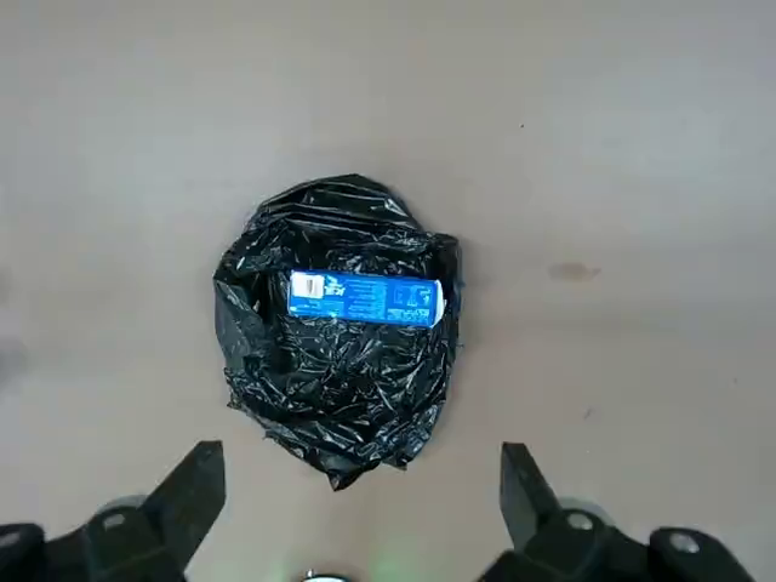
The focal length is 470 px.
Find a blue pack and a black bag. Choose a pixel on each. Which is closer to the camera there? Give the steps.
Blue pack: at (319, 294), depth ≈ 55.9 cm
Black bag: at (348, 393), depth ≈ 64.7 cm
Depths: 55.9 < 64.7
Closer: blue pack
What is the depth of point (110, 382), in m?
0.665
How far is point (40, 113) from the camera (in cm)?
59.3
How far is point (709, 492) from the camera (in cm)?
67.0
